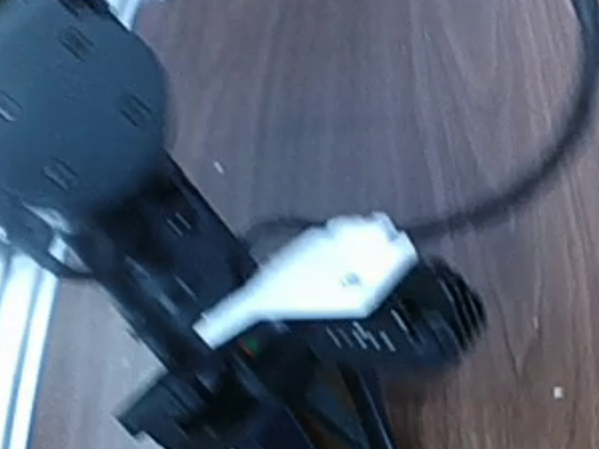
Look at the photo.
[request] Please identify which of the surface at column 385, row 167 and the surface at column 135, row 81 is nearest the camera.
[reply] surface at column 135, row 81
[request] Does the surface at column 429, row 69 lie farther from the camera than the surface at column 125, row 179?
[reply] yes
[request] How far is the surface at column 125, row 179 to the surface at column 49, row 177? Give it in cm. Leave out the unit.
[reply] 2.1
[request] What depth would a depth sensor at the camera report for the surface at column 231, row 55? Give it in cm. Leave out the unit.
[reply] 49.4
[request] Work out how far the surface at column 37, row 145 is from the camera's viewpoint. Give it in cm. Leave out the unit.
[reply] 17.7
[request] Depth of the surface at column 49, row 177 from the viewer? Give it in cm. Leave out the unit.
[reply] 17.8
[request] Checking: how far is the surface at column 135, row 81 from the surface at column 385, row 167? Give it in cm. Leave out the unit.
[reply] 23.4
